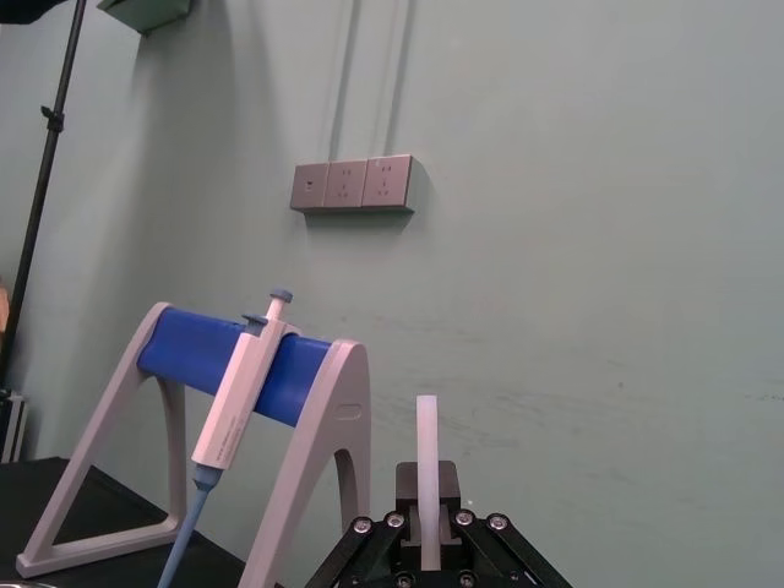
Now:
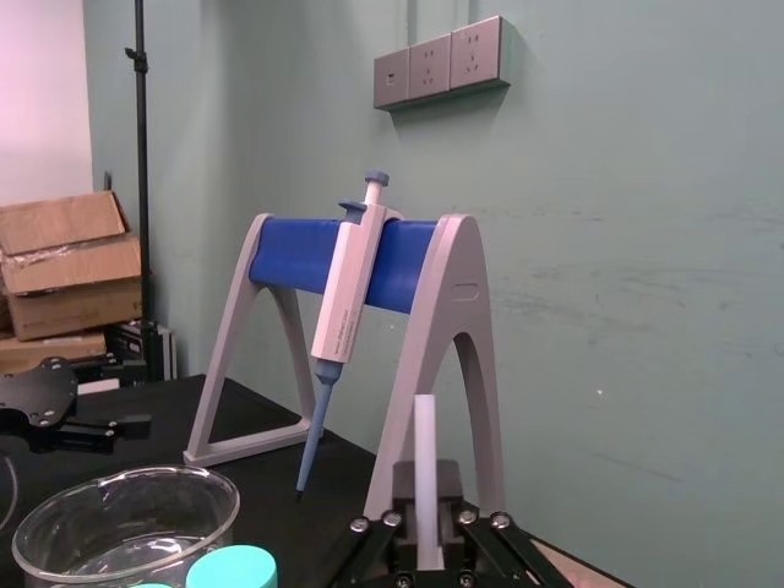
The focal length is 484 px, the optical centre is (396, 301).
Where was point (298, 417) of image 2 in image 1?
[164, 514]
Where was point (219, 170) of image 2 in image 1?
[120, 236]
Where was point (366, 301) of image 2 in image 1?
[255, 409]
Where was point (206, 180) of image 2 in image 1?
[103, 243]
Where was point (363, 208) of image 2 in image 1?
[264, 322]
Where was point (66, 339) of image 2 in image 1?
out of view
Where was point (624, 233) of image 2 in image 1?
[499, 356]
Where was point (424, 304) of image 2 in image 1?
[309, 420]
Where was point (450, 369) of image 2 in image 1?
[332, 469]
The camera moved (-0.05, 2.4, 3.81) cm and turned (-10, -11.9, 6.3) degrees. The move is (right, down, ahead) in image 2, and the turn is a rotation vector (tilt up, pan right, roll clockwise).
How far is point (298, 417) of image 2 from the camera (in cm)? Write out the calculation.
In image 1: (164, 514)
Lens distortion: small
Corrected for the turn = (164, 514) rotated by (10, 11.9, -6.3) degrees = (304, 425)
Parallax in y = 425 − 417 = 8 px, too small to triangulate
Depth by eye ≈ 66.6 cm
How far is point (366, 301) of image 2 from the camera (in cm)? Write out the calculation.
In image 1: (255, 409)
Lens distortion: small
Corrected for the turn = (255, 409) rotated by (10, 11.9, -6.3) degrees = (369, 329)
Parallax in y = 329 − 301 = 28 px
Pixels from centre = 329 − 301 = 28 px
Depth = (focal length × move down − pixels from centre × move ahead) / parallax = (484 × 2.4 − 28 × 3.81) / 28 = (1161.6 − 106.68) / 28 = 1054.92 / 28 = 37.7 cm
